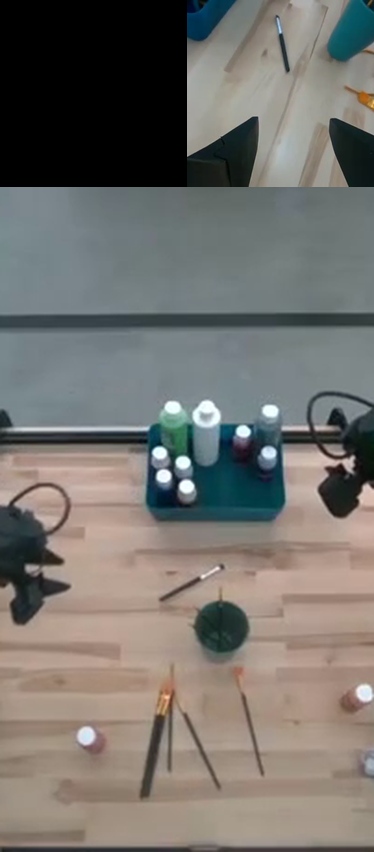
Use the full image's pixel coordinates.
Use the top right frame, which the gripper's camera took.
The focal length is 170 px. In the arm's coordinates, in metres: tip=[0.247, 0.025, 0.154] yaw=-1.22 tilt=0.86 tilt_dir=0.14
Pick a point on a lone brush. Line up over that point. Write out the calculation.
Lone brush: pixel (282, 42)
Going straight down, the gripper lands at: (262, 156)
Gap right in the picture ≈ 0.027 m
Gap up in the picture ≈ 0.204 m
Picture right, in the arm's axes = (cos(yaw), sin(yaw)) = (cos(-1.22), sin(-1.22)) = (0.344, -0.939)
Picture up, in the arm's axes = (-sin(yaw), cos(yaw)) = (0.939, 0.344)
Move = gap right * picture right + gap up * picture up = 0.027 * (0.344, -0.939) + 0.204 * (0.939, 0.344) = (0.201, 0.045) m
Goal = tip + move = (0.247, 0.025) + (0.201, 0.045) = (0.448, 0.070) m
Length of the move = sqrt(0.201^2 + 0.045^2) = 0.206 m
Lined up already (within 0.02 m)? 0.206 >= 0.02, so no
